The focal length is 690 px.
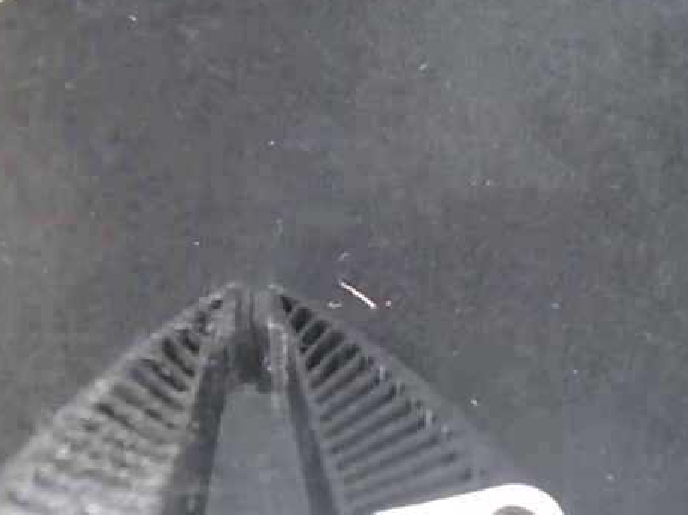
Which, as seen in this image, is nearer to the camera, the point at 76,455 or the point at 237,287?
the point at 76,455

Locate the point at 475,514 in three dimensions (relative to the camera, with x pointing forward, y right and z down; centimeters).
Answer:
(8.3, 1.5, 3.0)

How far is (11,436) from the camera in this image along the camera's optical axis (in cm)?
14.4

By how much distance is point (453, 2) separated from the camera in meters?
0.144

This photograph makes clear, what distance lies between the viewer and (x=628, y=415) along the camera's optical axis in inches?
5.77

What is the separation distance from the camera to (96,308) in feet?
0.472

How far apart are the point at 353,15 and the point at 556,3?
0.043m

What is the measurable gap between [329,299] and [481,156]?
0.143ft

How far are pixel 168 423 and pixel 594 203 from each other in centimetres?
9.7

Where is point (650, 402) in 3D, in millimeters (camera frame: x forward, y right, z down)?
(146, 62, 29)

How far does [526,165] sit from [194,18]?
7.7cm

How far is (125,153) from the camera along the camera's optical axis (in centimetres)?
14.4

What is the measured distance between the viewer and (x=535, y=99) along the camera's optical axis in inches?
5.71

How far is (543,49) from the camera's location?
0.475 feet

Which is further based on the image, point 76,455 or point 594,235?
point 594,235

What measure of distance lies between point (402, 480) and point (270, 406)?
0.156 feet

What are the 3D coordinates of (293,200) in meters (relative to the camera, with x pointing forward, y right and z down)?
(0.145, -0.011, -0.012)

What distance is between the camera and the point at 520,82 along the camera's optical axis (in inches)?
5.71

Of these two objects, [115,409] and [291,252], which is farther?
[291,252]

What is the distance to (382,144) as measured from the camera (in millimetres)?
145

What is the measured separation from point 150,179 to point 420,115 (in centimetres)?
5.9
